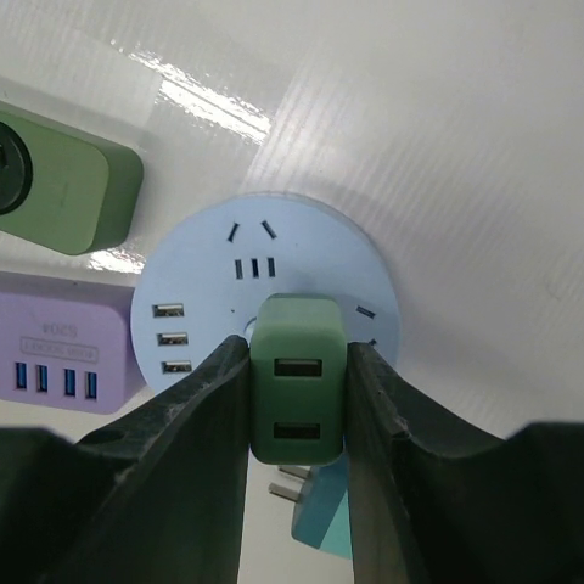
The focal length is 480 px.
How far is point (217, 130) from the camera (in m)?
0.201
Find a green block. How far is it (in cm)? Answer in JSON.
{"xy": [79, 179], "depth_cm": 18.1}
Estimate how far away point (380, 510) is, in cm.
8.5
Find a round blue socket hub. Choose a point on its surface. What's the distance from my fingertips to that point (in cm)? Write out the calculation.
Where the fingertips would meet: at (299, 348), depth ≈ 14.9 cm
Round blue socket hub: at (252, 248), depth ≈ 18.1 cm
Ahead = object depth - fingertip depth = 18.1 - 14.9 = 3.2 cm
Right of the fingertips ≈ -1.8 cm
Down from the fingertips ≈ -3.4 cm
Total distance = √(ahead² + right² + down²) = √(3.2² + (-1.8)² + (-3.4)²) = 5.0 cm
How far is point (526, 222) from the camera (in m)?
0.198
